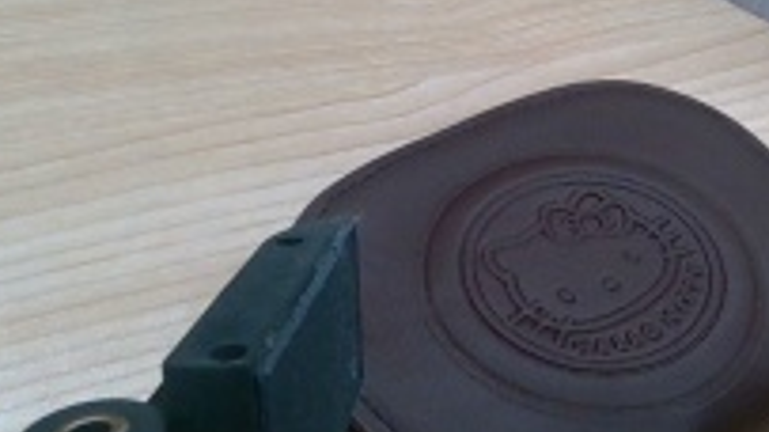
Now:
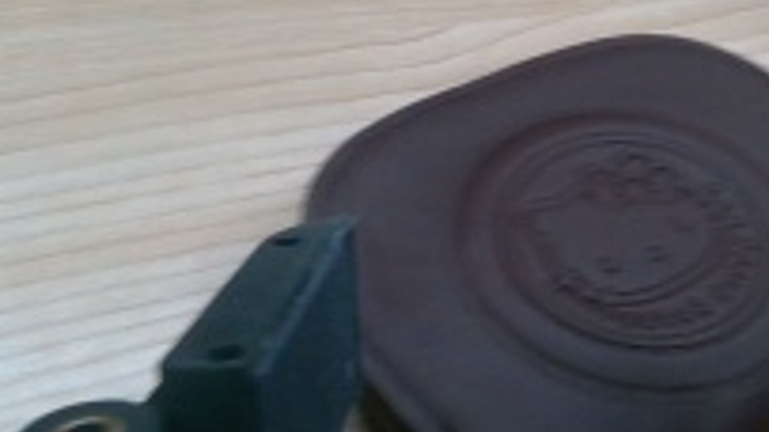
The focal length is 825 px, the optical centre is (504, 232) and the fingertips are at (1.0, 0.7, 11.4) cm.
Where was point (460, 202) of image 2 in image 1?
[428, 244]
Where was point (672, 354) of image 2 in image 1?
[626, 376]
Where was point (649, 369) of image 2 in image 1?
[605, 391]
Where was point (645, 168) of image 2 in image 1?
[600, 205]
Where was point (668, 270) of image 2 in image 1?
[622, 299]
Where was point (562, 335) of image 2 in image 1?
[523, 363]
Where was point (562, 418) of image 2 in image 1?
out of view
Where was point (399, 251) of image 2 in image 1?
[373, 290]
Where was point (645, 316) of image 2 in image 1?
[601, 342]
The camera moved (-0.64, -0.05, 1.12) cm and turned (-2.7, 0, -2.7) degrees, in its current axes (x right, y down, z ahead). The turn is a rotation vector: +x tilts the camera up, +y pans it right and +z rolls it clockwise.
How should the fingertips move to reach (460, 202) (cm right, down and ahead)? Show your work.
In image 1: (428, 244)
Lens distortion: small
Without the rotation = (428, 244) rotated by (2.7, 0, 2.7) degrees = (428, 202)
Parallax in x = 428 - 460 = -32 px
Pixels from centre = 428 - 504 = -76 px
Depth = (focal length * move right - pixels from centre * move ahead) / parallax = (825 * (-0.64) - (-76) * 1.12) / (-32) = (-528 - (-85.12)) / (-32) = -442.88 / (-32) = 13.8 cm
Right of the camera = (x - centre x) * depth / focal length = (460 - 504) * 13.8 / 825 = -0.7 cm
Down from the camera = (y - centre y) * depth / focal length = (202 - 232) * 13.8 / 825 = -0.5 cm
From the fingertips = (right, down, depth) - fingertips = (-0.7, -0.5, 13.8) - (1.0, 0.7, 11.4) = (-1.7, -1.2, 2.4) cm
If I closed now, would that point be between the fingertips? no
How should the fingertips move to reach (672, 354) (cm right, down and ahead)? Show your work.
In image 1: (626, 376)
Lens distortion: small
Without the rotation = (626, 376) rotated by (2.7, 0, 2.7) degrees = (619, 342)
Parallax in x = 619 - 672 = -53 px
Pixels from centre = 619 - 504 = 115 px
Depth = (focal length * move right - pixels from centre * move ahead) / parallax = (825 * (-0.64) - 115 * 1.12) / (-53) = (-528 - 128.8) / (-53) = -656.8 / (-53) = 12.4 cm
Right of the camera = (x - centre x) * depth / focal length = (672 - 504) * 12.4 / 825 = 2.5 cm
Down from the camera = (y - centre y) * depth / focal length = (354 - 232) * 12.4 / 825 = 1.8 cm
From the fingertips = (right, down, depth) - fingertips = (2.5, 1.8, 12.4) - (1.0, 0.7, 11.4) = (1.5, 1.1, 1.0) cm
If I closed now, would that point be between the fingertips? maybe
